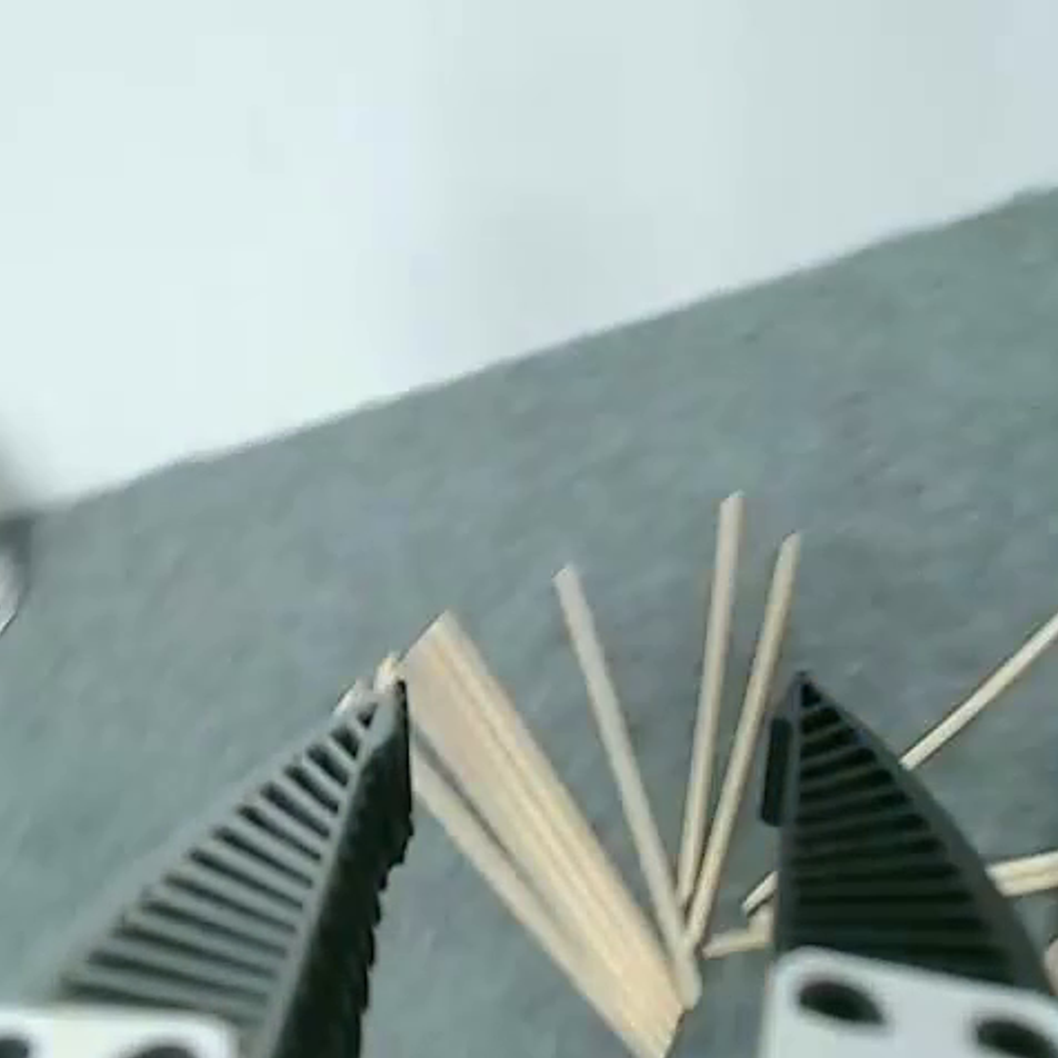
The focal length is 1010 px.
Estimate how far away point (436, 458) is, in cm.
49.2
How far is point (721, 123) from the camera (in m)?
0.441
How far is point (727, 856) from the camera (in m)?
0.383
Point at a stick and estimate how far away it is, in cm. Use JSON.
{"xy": [576, 612], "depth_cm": 44.2}
